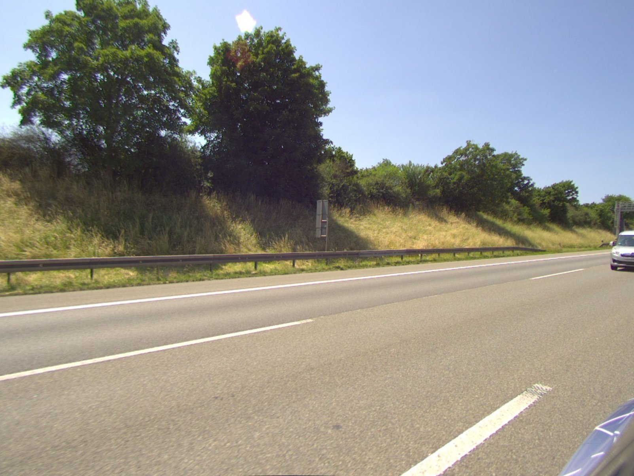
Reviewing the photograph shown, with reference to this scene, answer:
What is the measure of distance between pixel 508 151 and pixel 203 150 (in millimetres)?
53699

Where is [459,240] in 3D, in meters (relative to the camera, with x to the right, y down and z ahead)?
(11.83, 0.16, 33.66)

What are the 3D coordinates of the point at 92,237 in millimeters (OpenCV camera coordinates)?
(-8783, -36, 14860)

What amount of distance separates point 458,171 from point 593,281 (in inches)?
1350

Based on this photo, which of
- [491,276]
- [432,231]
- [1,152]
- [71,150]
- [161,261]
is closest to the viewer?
[161,261]

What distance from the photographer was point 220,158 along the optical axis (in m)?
25.9

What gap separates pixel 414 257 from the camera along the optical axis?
27.0 m

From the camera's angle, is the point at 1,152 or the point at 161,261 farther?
the point at 1,152

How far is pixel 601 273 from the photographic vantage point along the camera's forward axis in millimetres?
16627

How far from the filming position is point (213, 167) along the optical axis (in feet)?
82.0

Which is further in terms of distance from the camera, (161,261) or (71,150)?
(71,150)

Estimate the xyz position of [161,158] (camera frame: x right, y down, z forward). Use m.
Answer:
(-9.33, -4.63, 23.08)

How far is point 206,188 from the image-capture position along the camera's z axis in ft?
79.4

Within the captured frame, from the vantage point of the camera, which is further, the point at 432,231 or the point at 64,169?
the point at 432,231

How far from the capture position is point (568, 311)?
8.08m

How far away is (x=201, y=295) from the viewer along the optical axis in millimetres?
9436

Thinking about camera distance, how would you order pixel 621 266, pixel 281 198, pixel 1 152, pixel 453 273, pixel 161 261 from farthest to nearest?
pixel 281 198 → pixel 621 266 → pixel 1 152 → pixel 453 273 → pixel 161 261

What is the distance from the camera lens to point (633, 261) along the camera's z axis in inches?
725

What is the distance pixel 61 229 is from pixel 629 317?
17064 mm

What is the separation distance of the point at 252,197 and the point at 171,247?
1037 cm

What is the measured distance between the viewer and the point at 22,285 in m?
10.0

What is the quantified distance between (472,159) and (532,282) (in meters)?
35.0

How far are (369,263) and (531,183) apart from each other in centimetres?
5471
